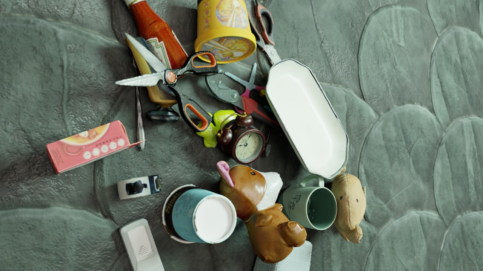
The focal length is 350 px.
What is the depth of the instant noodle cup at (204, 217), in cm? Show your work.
Edge pixels: (162, 213), (236, 214)
Real size ~ 13.0 cm
Apparent size = sqrt((236 - 162)**2 + (214 - 213)**2) = 74 px
Distance from the camera = focal length * real size / apparent size = 350 * 13.0 / 74 = 61.5 cm
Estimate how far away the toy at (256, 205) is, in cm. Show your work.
Edge pixels: (223, 160), (281, 260)
Real size ~ 21.1 cm
Apparent size = sqrt((281 - 223)**2 + (260 - 160)**2) = 116 px
Distance from the camera = focal length * real size / apparent size = 350 * 21.1 / 116 = 63.7 cm
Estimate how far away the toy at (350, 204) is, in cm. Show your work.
Edge pixels: (347, 173), (353, 242)
Real size ~ 15.0 cm
Apparent size = sqrt((353 - 347)**2 + (242 - 173)**2) = 69 px
Distance from the camera = focal length * real size / apparent size = 350 * 15.0 / 69 = 76.1 cm
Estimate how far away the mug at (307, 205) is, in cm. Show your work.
Edge pixels: (300, 180), (329, 227)
Real size ~ 11.6 cm
Apparent size = sqrt((329 - 300)**2 + (227 - 180)**2) = 55 px
Distance from the camera = focal length * real size / apparent size = 350 * 11.6 / 55 = 73.8 cm
